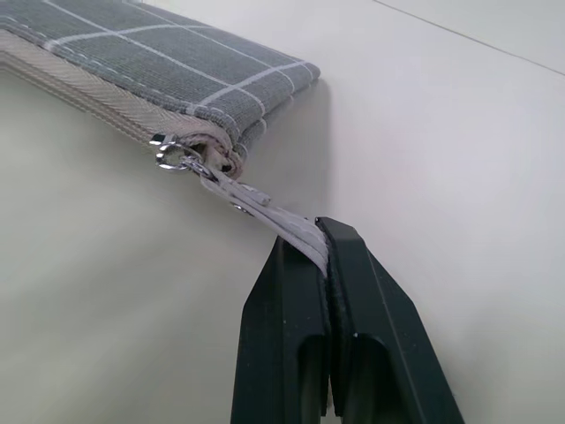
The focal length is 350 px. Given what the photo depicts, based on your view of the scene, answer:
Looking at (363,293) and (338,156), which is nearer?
(363,293)

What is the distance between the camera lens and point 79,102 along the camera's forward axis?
0.095m

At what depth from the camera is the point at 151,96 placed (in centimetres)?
8.7

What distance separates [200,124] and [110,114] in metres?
0.027

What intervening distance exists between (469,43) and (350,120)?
4.99 inches

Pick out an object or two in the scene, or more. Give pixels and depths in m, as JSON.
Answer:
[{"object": "grid pouch", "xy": [169, 62], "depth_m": 0.109}]

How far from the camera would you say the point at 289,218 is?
0.075m

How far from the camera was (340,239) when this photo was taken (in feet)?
0.236

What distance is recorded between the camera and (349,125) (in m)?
0.158

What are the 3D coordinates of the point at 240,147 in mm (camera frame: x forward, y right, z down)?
(92, -10, -17)

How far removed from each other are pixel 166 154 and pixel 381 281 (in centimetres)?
5.6

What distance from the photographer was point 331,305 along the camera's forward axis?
0.063 meters

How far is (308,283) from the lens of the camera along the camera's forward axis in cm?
6.3

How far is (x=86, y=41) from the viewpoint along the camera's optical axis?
0.103 meters

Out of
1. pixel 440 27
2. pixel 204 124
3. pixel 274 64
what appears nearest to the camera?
pixel 204 124

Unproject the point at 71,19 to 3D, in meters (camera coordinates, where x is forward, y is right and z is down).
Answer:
(0.116, -0.070, -0.065)

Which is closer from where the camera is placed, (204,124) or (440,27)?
(204,124)
